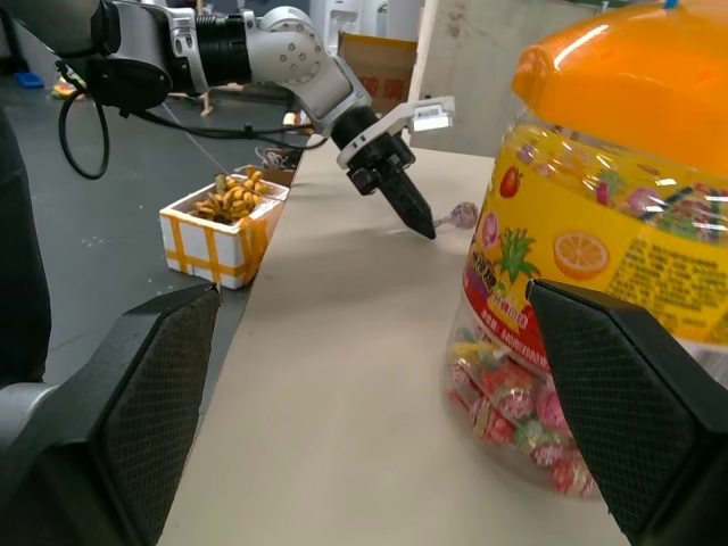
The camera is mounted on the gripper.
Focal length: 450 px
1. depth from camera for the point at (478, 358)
225 mm
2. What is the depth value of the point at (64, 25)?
286 mm
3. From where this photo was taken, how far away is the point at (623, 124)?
150 mm
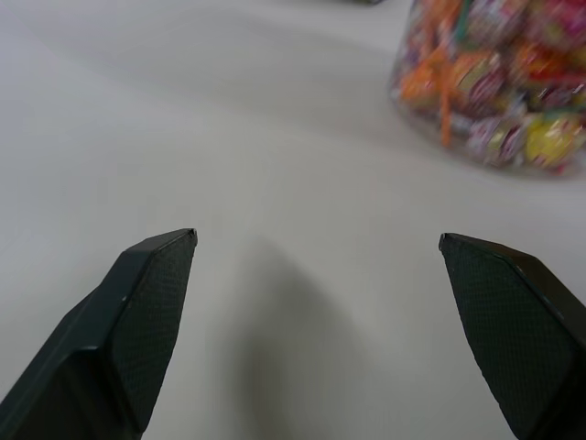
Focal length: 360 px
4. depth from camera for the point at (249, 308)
123 mm
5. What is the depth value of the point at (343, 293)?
132 mm
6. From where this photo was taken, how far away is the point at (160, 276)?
76 mm
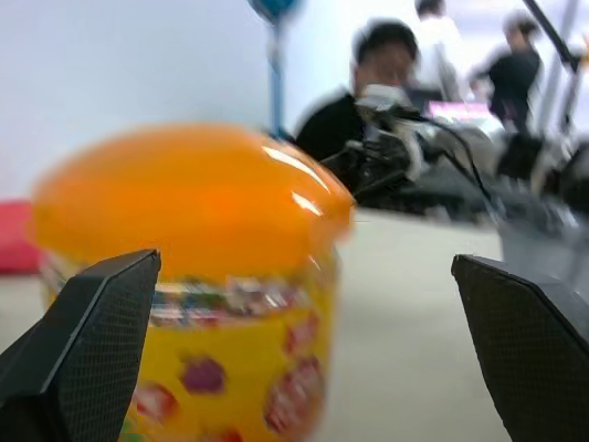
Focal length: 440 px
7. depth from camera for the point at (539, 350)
70 mm
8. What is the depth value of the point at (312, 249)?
150 mm
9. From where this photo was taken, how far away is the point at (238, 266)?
136 mm
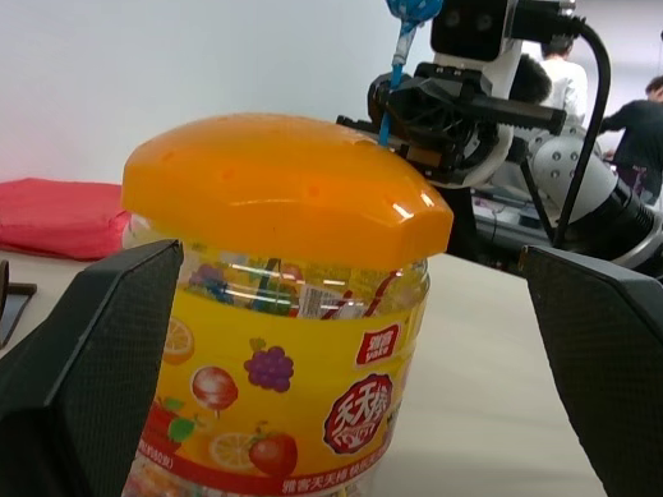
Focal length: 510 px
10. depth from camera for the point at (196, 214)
146 mm
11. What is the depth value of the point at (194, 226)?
148 mm
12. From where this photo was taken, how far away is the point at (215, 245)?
148 mm
